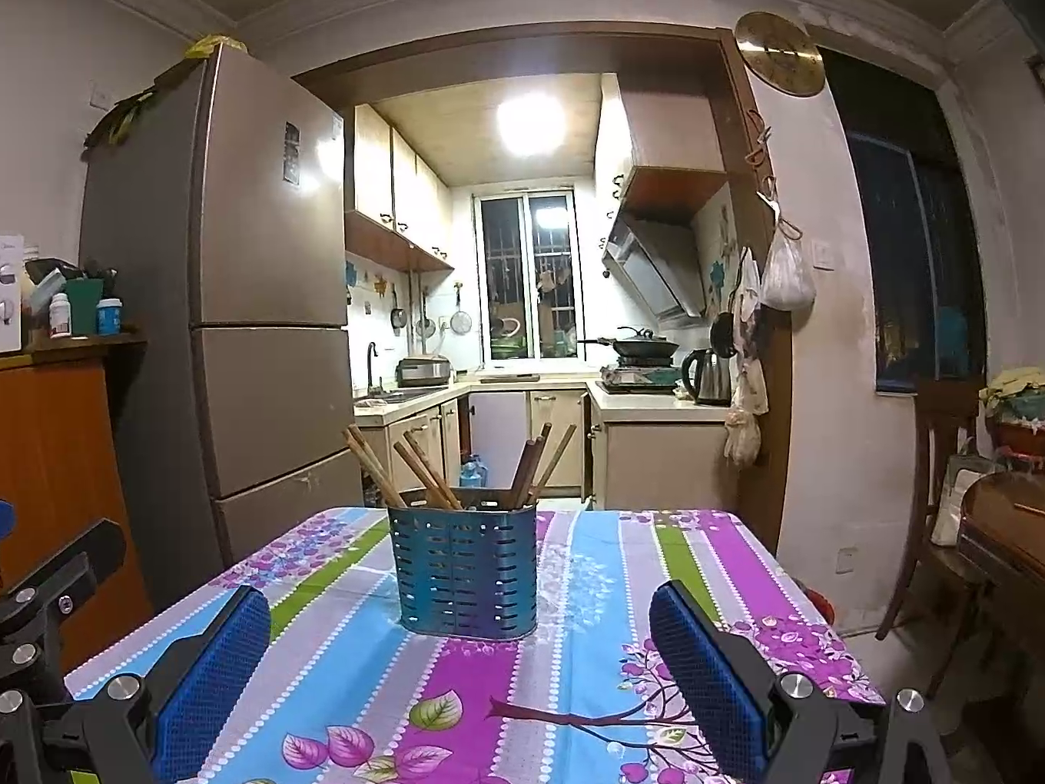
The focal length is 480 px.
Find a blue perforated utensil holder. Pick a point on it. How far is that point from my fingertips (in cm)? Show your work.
Where the fingertips would meet: pixel (461, 579), depth ≈ 12.9 cm
Blue perforated utensil holder: pixel (466, 567), depth ≈ 44.0 cm
Ahead = object depth − fingertip depth = 44.0 − 12.9 = 31.1 cm
Right of the fingertips ≈ 0.7 cm
Down from the fingertips ≈ 7.6 cm
Total distance = √(ahead² + right² + down²) = √(31.1² + 0.7² + 7.6²) = 32.0 cm
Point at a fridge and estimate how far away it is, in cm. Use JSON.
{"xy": [214, 213], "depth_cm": 78.5}
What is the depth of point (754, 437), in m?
1.253
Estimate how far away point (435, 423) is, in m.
2.353
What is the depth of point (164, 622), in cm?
46.9
